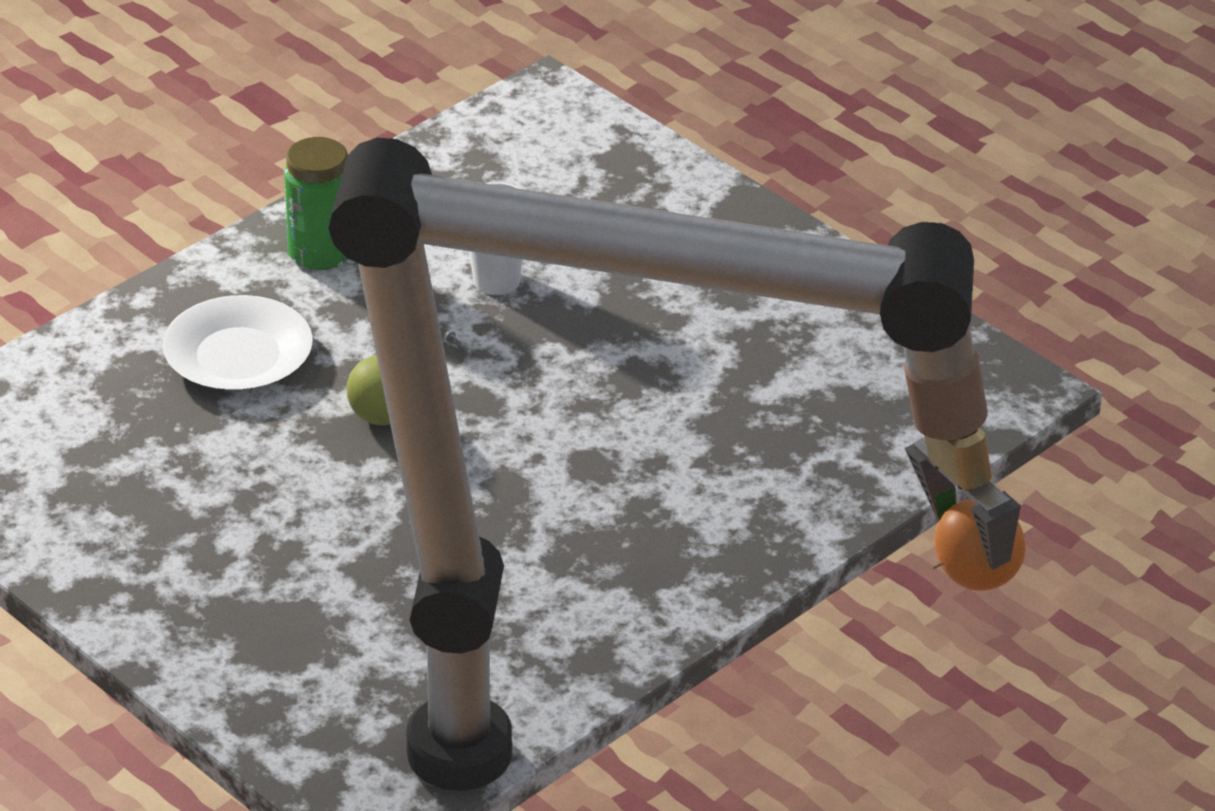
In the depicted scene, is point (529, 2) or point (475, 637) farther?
point (529, 2)

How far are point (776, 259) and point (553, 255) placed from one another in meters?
0.169

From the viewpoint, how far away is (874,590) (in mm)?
4805

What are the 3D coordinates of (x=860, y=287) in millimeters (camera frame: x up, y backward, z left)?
(89, -2906, -191)

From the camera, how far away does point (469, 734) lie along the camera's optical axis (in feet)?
10.654

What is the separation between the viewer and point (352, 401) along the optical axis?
3.608 metres

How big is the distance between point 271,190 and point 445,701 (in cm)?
229.9

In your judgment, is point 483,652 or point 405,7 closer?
point 483,652

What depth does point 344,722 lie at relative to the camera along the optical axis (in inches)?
131.00

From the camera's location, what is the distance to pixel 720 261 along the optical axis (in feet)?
9.526

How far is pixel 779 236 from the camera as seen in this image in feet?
9.557

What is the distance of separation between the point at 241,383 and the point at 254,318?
10.3 cm

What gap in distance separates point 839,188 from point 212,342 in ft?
6.192

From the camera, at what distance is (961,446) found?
117.48 inches

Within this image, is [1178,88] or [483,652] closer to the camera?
[483,652]

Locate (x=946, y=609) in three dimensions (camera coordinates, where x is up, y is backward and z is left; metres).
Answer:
(-0.253, -4.780, -0.422)

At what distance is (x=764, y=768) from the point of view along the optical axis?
4.562 m
